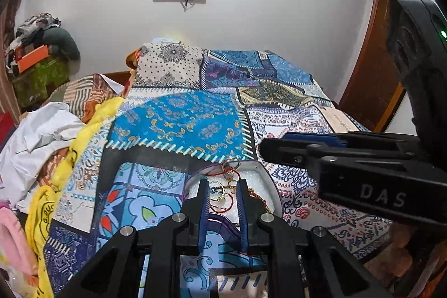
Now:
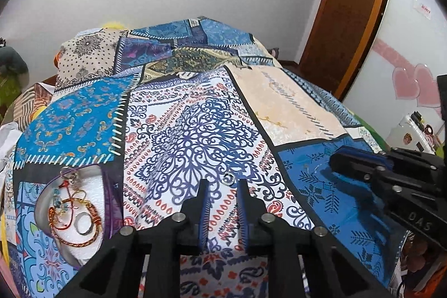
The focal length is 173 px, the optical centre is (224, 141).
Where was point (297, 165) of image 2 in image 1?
hidden
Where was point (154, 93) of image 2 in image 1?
[266, 115]
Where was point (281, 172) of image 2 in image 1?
hidden
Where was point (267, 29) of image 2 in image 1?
[314, 67]
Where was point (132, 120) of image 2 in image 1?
[257, 133]
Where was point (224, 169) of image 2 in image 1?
hidden
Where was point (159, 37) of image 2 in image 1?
[234, 63]
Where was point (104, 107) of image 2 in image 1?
[226, 117]
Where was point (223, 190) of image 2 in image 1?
hidden
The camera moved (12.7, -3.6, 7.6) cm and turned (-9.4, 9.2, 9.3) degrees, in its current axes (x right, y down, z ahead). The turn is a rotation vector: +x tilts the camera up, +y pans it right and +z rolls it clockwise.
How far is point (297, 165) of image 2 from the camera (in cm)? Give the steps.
In image 1: hidden, so can't triangulate
Estimated depth ≈ 15.1 cm
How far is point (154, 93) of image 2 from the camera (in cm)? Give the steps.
In image 1: (266, 115)
Lens distortion: too large to triangulate
Estimated depth ≈ 24.8 cm
